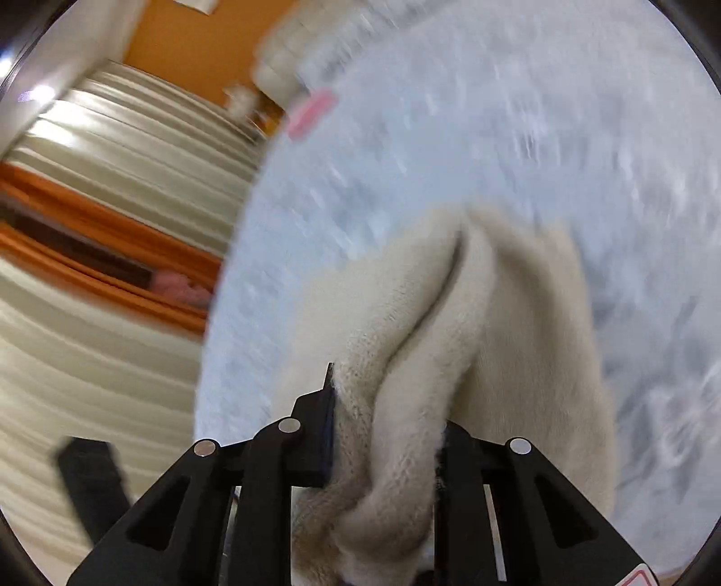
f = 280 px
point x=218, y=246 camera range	1.485m.
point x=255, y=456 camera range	0.064m.
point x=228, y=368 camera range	0.579m.
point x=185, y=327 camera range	1.192m.
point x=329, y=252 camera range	0.416m.
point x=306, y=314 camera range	0.393m.
